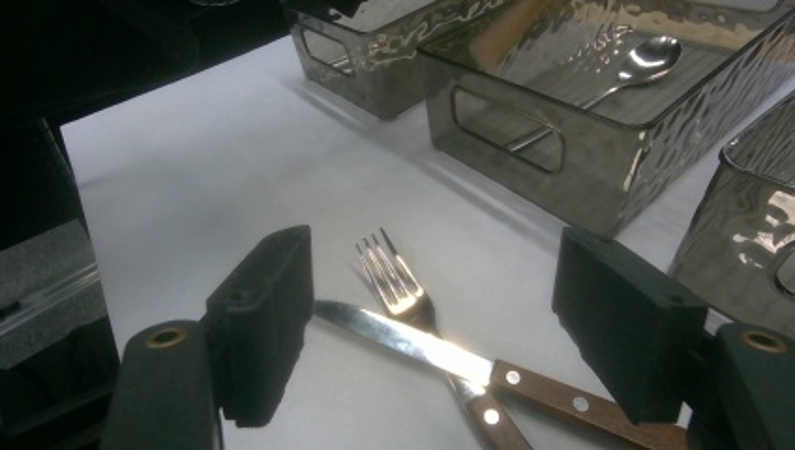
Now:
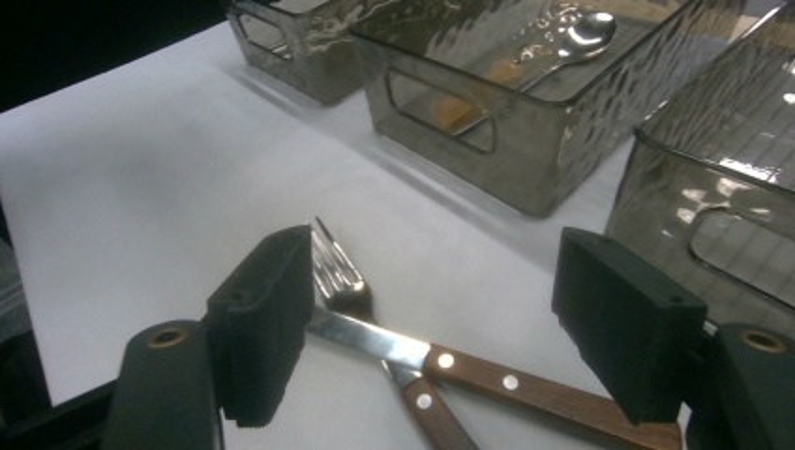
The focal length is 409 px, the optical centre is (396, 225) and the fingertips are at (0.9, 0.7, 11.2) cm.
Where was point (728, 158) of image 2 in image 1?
out of view
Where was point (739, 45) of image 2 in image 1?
out of view
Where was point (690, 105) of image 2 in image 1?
[775, 132]
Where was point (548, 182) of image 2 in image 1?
[614, 204]
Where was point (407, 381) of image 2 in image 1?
[472, 396]
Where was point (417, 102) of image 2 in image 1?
[475, 119]
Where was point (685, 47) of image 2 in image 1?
[760, 72]
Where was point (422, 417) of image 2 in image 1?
[489, 432]
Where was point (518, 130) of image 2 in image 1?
[588, 151]
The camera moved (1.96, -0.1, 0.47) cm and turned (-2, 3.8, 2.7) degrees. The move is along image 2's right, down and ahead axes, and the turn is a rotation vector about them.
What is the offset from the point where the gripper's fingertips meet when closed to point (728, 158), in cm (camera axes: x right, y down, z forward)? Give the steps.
In image 1: out of view, so can't triangulate
Depth: about 23.9 cm
Right of the camera: about 19.6 cm
Down from the camera: about -4.0 cm
Offset = (right, down, depth) - fingertips = (19.6, -4.0, 23.9) - (0.9, 0.7, 11.2) = (18.7, -4.7, 12.7) cm
If I closed now, would that point be between the fingertips? no
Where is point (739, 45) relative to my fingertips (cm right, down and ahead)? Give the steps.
In image 1: out of view, so can't triangulate
Depth: about 19.0 cm
Right of the camera: about 16.1 cm
Down from the camera: about -8.4 cm
Offset = (right, down, depth) - fingertips = (16.1, -8.4, 19.0) - (0.9, 0.7, 11.2) = (15.2, -9.1, 7.8) cm
If I closed now, would that point be between the fingertips? no
